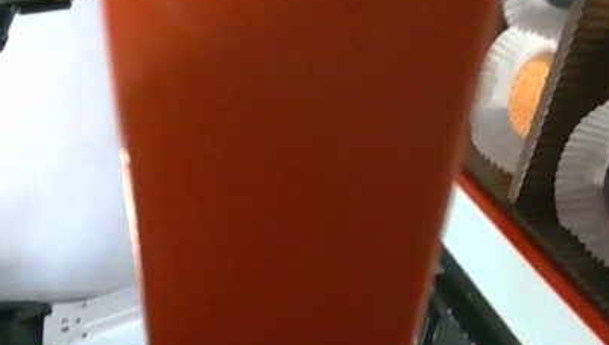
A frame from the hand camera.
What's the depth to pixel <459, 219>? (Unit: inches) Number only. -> 20.4
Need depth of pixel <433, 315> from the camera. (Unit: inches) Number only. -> 21.5
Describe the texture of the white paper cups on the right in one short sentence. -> The white paper cups have pleated, ruffled sides.
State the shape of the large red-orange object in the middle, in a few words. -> Roughly rectangular, slightly tapered downward
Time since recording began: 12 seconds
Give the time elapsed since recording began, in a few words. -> 12 seconds
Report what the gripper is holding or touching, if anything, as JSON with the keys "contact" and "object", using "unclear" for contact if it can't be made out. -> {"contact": "unclear", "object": null}
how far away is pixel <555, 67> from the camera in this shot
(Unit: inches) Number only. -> 13.7
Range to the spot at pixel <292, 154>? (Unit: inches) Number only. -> 1.7
